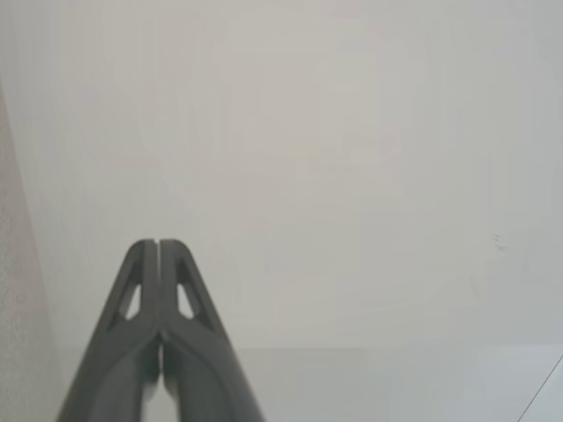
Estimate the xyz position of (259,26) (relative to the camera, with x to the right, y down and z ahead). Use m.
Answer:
(-0.025, -0.202, 0.541)

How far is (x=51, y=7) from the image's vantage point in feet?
1.583

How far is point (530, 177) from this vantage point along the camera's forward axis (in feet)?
2.229

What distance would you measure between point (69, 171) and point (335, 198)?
0.344 m

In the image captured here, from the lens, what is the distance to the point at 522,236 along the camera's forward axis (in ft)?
2.386

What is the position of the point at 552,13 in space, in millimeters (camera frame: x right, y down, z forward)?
(279, -208, 574)

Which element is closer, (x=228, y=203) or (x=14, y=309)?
(x=14, y=309)

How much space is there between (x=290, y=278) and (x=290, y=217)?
0.332ft

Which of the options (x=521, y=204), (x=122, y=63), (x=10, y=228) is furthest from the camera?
(x=521, y=204)

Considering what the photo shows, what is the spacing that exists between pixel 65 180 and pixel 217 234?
8.55 inches

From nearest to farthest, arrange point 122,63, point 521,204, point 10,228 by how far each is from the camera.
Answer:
point 10,228 → point 122,63 → point 521,204

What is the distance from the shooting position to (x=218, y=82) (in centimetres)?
56.5

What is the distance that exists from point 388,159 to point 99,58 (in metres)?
0.367

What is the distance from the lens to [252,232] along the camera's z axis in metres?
0.675

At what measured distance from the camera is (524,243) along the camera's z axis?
73.5 cm

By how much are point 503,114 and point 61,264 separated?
1.962 ft

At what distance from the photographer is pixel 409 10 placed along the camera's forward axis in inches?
21.81

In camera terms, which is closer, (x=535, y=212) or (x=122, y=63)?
(x=122, y=63)

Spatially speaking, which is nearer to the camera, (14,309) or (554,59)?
(14,309)

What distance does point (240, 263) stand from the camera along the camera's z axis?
0.699 m

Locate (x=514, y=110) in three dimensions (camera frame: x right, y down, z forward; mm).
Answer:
(263, -117, 629)

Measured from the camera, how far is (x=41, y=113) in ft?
1.767

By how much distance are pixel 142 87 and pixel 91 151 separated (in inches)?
4.18
